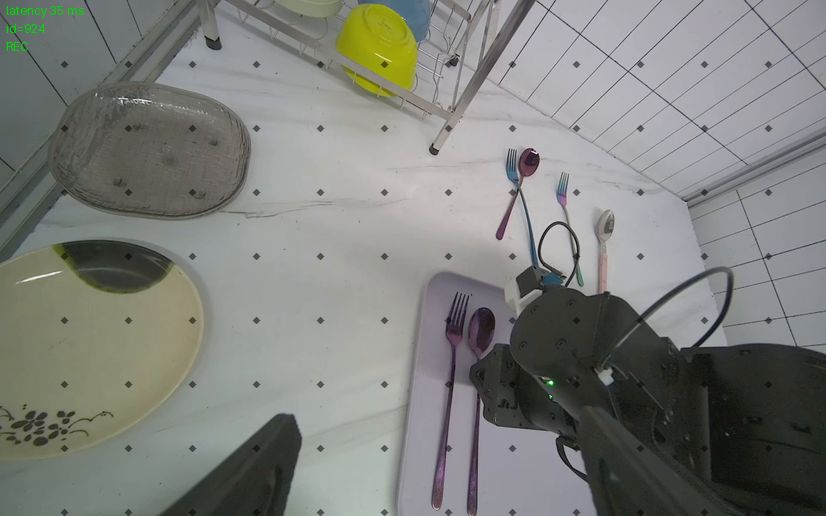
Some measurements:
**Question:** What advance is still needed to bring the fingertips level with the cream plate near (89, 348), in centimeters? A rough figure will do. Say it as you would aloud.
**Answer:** Eleven centimetres.

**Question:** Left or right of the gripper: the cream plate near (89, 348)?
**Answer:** Left.

